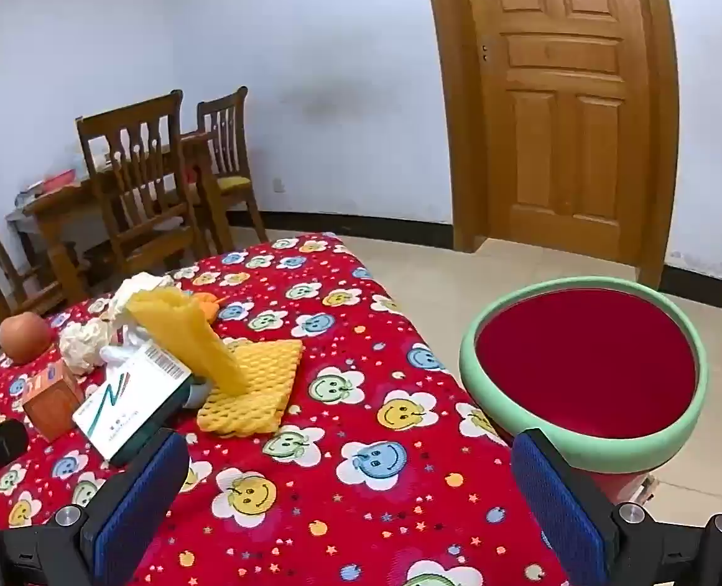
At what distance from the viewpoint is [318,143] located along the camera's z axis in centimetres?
197.0

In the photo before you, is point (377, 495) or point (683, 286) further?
point (683, 286)

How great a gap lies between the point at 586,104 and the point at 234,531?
1805 millimetres

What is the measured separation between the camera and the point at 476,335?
1.140 feet

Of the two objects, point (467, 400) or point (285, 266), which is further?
point (285, 266)

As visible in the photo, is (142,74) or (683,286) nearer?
(683,286)

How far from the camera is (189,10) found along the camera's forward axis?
1948mm

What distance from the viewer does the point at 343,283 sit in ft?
1.32

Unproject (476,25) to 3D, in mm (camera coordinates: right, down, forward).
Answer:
(524, -1231, 1387)

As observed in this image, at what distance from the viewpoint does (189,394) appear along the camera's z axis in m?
0.24

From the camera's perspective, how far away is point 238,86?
2.06 metres

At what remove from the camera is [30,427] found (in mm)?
245

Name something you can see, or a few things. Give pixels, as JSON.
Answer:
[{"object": "net", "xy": [268, 380]}]

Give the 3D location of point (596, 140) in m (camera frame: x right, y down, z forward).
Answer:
(1.021, -0.681, 1.353)

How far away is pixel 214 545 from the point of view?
6.20 inches

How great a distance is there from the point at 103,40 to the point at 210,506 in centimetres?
302.9

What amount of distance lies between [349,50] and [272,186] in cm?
100.6

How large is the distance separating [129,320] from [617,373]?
52.0 cm
